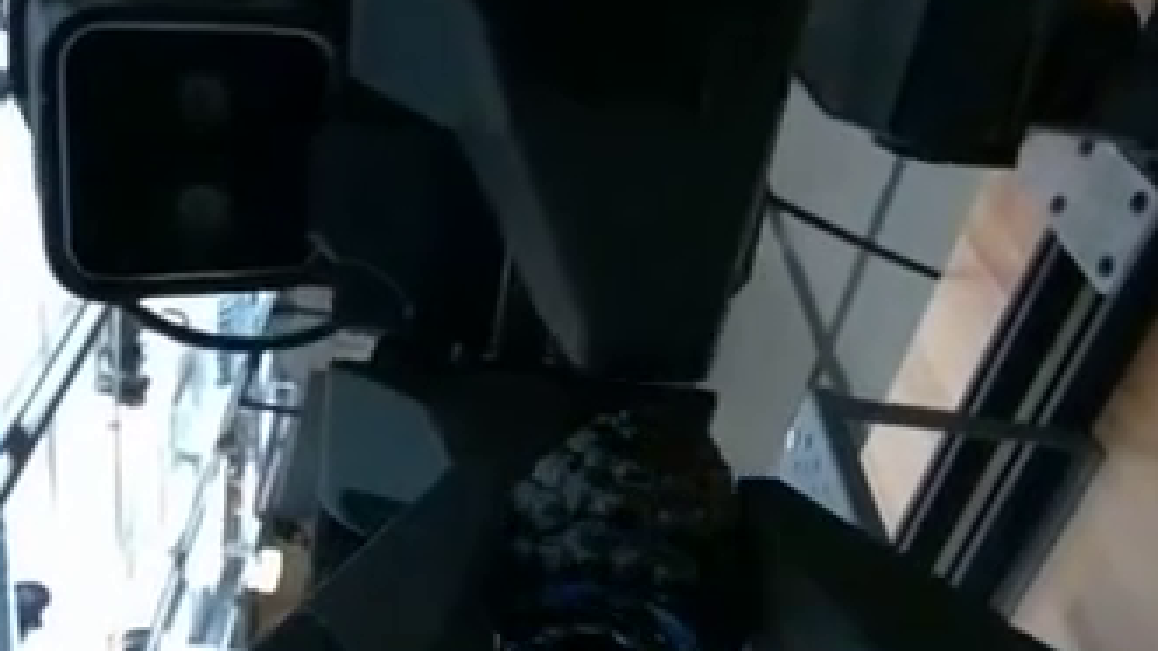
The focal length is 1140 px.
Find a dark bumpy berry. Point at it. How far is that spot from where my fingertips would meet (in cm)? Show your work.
Where the fingertips would meet: at (615, 520), depth ≈ 11.0 cm
Dark bumpy berry: at (603, 554), depth ≈ 8.9 cm
Ahead = object depth − fingertip depth = 8.9 − 11.0 = -2.1 cm
Right of the fingertips ≈ -0.3 cm
Down from the fingertips ≈ -0.1 cm
Straight-line distance = √(ahead² + right² + down²) = √((-2.1)² + (-0.3)² + (-0.1)²) = 2.1 cm
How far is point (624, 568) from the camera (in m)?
0.089
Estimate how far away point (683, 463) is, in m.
0.098
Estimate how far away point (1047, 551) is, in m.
0.526
